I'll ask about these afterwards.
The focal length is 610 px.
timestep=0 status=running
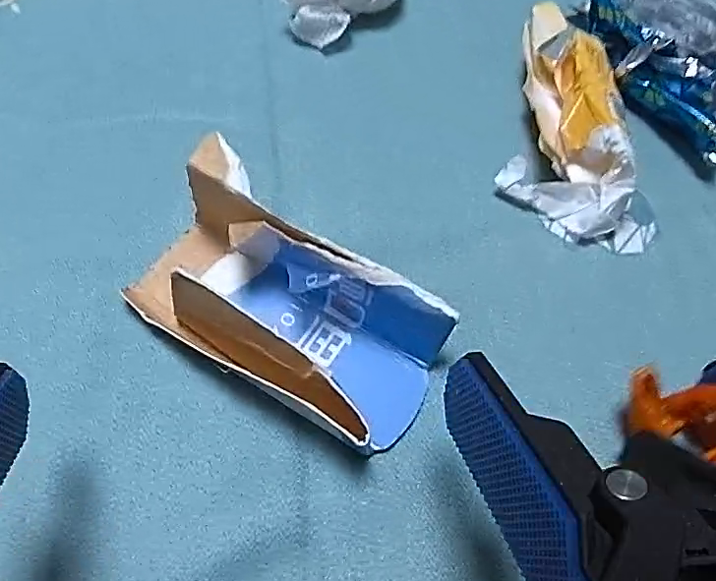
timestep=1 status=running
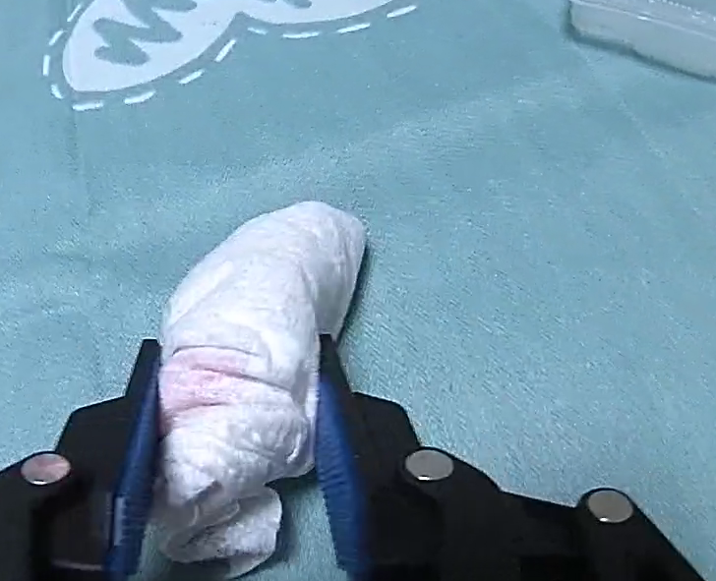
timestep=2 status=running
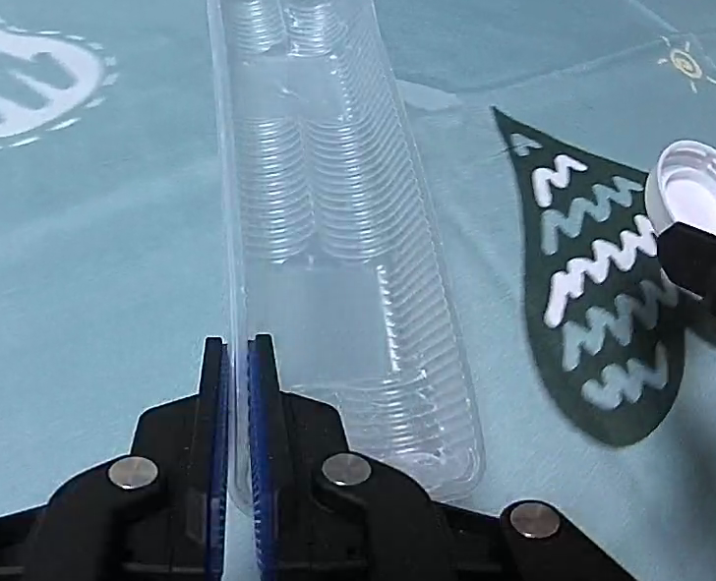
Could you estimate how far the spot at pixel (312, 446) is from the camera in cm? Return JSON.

{"result_cm": 9.0}

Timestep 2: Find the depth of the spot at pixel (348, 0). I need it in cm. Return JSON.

{"result_cm": 20.0}

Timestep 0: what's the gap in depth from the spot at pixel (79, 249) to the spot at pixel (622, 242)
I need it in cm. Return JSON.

{"result_cm": 2.7}

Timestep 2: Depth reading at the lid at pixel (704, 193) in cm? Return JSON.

{"result_cm": 16.8}

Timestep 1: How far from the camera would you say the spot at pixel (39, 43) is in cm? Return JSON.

{"result_cm": 20.9}

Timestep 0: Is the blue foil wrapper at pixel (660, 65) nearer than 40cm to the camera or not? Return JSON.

{"result": true}

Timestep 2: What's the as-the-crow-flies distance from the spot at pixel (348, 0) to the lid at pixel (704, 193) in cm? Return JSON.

{"result_cm": 14.0}

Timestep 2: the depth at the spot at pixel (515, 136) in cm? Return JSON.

{"result_cm": 26.8}

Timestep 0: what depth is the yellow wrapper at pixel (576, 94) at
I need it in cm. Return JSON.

{"result_cm": 20.6}

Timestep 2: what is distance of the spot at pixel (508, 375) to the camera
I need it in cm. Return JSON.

{"result_cm": 20.2}

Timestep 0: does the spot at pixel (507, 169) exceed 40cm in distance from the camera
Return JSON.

{"result": false}

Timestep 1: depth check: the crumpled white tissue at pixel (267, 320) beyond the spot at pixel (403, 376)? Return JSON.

{"result": false}

